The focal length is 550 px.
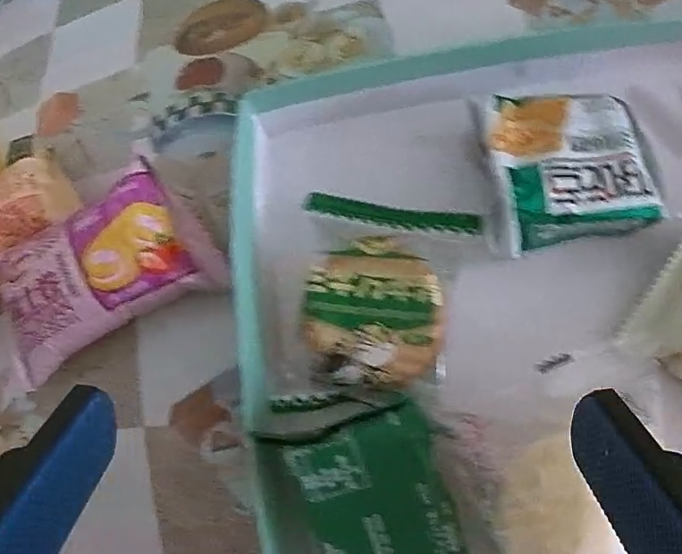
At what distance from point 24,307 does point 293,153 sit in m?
0.13

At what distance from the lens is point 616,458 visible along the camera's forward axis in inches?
3.39

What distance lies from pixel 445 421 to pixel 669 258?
0.364 feet

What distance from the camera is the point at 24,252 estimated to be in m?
0.20

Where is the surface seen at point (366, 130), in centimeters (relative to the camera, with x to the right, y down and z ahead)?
(1.1, -6.2, 22.7)

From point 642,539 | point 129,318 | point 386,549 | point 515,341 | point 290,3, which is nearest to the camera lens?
point 642,539

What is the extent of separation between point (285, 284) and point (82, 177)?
12.7 cm

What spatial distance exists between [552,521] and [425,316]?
0.256 ft

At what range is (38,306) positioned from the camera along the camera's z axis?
0.649ft

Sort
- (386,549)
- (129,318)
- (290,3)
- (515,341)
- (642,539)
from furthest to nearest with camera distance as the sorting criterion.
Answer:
(290,3) → (129,318) → (515,341) → (386,549) → (642,539)

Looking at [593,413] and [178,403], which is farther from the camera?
[178,403]

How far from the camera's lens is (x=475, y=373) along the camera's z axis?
0.19 metres

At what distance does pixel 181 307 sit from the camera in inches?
8.77

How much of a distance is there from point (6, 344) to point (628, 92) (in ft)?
1.04

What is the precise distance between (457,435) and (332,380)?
0.150 ft

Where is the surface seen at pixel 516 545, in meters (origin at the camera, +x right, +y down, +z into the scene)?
(0.049, 0.077, 0.137)

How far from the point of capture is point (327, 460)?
0.518 feet

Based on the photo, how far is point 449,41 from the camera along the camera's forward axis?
0.23 metres

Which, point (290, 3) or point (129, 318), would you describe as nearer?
point (129, 318)

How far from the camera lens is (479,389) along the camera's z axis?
19.0 cm

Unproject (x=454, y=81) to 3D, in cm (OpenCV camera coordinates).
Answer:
(4.8, -8.1, 21.5)

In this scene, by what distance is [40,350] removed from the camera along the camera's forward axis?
0.20 m

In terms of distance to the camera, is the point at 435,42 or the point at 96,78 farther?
the point at 96,78
